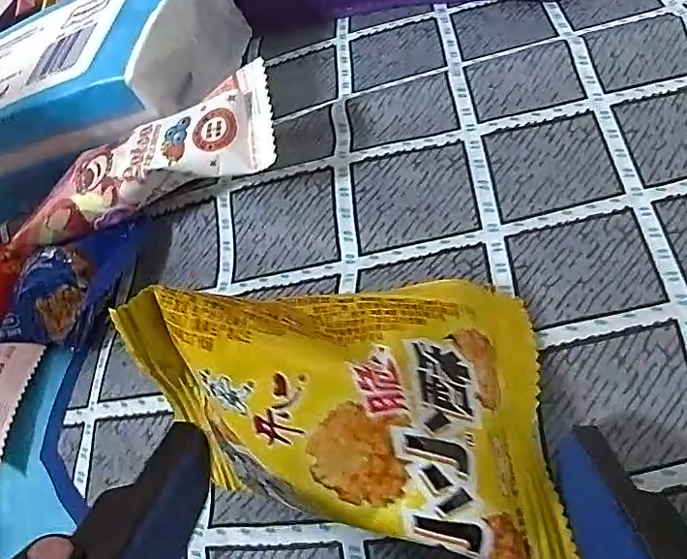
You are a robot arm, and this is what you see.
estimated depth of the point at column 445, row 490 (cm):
9.9
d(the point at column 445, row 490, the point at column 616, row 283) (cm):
7.4
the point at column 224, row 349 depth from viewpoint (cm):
10.6
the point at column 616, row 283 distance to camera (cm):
13.8
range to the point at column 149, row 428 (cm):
16.4
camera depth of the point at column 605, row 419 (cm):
12.2
